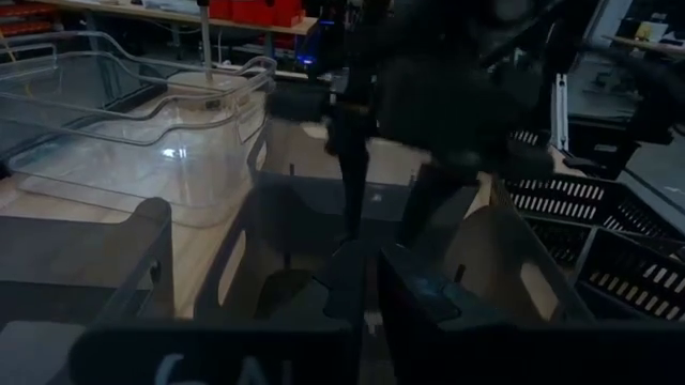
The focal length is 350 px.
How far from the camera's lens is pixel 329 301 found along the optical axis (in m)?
0.07

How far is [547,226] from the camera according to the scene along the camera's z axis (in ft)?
1.03

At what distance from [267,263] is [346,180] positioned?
0.12m

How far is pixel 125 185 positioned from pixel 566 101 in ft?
2.51

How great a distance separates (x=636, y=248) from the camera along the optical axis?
0.28 metres

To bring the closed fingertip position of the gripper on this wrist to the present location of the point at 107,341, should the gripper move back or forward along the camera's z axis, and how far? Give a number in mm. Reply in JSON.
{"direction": "back", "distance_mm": 77}

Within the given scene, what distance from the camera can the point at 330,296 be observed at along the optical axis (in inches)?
2.62

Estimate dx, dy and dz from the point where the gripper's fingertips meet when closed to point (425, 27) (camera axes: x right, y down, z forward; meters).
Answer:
(0.035, -0.114, 0.085)

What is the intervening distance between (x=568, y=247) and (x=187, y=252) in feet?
1.13

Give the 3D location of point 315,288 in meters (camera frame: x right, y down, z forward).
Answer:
(-0.006, 0.019, 0.070)

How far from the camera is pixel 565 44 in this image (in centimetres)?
66.1

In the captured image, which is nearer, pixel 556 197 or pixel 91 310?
pixel 91 310

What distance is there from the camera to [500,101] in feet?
0.53

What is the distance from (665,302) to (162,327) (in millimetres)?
386

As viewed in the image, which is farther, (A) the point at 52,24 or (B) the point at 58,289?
(A) the point at 52,24

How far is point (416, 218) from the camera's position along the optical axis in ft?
0.79

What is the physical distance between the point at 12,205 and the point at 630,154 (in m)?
1.02

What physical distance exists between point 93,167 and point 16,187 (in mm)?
69

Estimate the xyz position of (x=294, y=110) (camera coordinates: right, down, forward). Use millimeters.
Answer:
(-31, -52, 212)

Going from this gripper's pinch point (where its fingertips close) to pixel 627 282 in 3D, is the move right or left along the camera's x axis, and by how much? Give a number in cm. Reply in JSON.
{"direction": "right", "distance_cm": 23.1}

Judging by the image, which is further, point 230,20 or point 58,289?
point 230,20

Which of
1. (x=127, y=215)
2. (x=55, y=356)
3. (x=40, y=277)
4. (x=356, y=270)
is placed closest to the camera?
(x=356, y=270)

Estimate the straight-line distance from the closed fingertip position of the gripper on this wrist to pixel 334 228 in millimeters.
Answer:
202

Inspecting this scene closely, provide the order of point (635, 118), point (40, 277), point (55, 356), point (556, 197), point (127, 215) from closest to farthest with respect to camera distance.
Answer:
point (55, 356) → point (40, 277) → point (127, 215) → point (556, 197) → point (635, 118)

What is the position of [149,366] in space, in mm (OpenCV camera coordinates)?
(-19, 17, 34)

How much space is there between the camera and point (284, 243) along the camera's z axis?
317 millimetres

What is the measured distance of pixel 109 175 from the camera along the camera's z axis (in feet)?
1.26
